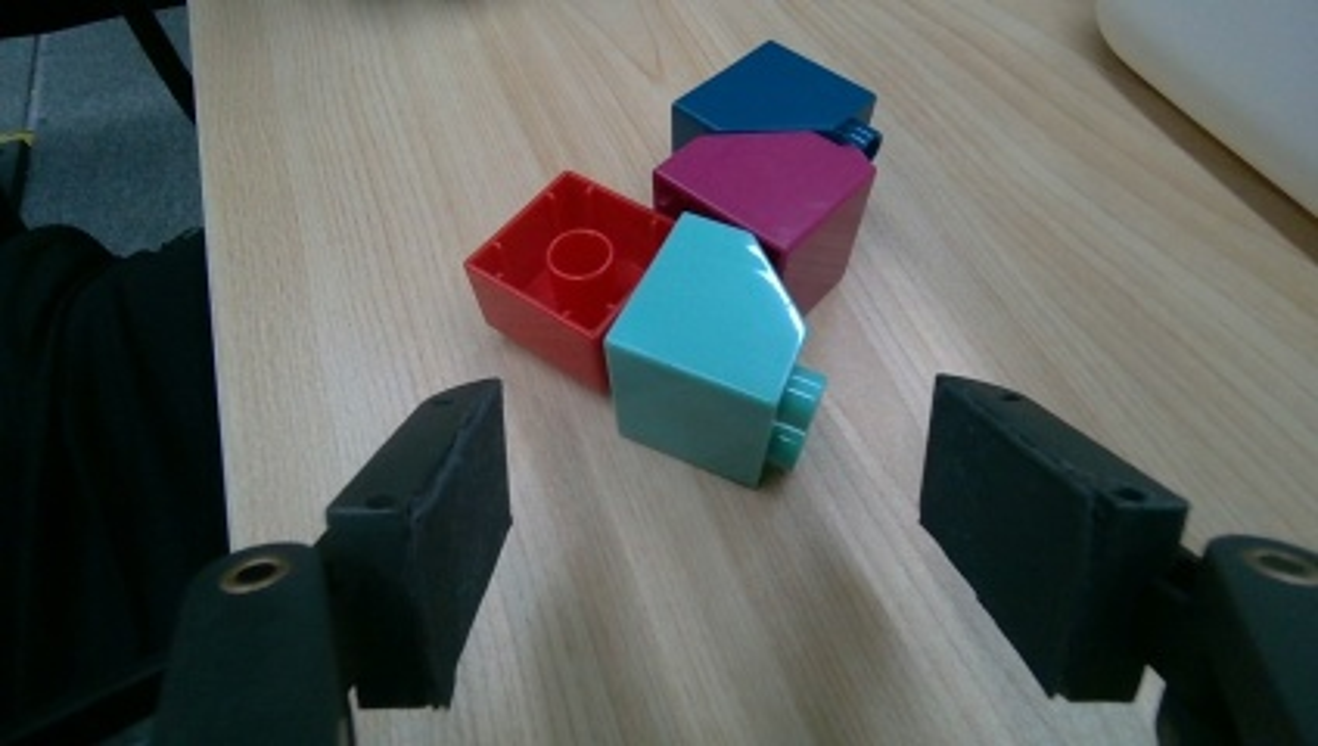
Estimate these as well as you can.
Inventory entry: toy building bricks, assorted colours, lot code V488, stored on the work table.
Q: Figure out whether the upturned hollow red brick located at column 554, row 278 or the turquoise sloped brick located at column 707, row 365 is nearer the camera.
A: The turquoise sloped brick
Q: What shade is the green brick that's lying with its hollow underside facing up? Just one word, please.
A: Red
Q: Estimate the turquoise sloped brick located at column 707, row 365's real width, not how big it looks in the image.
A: Around 0.034 m
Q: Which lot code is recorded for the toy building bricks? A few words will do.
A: Lot code V488
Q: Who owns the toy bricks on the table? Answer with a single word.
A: Unknown
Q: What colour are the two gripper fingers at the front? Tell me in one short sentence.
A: The gripper fingers are black.
